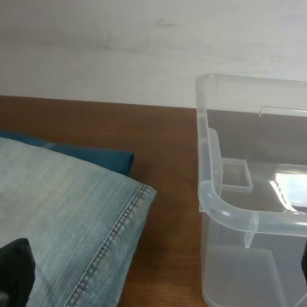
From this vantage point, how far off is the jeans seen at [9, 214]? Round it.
Estimated at 0.24 m.

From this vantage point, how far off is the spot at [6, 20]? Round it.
Estimated at 0.57 m.

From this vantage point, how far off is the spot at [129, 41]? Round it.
Estimated at 0.57 m.

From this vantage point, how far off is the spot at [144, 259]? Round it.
Estimated at 0.29 m.

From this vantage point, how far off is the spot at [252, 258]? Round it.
Estimated at 0.19 m.

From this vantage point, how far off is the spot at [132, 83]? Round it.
Estimated at 0.61 m.

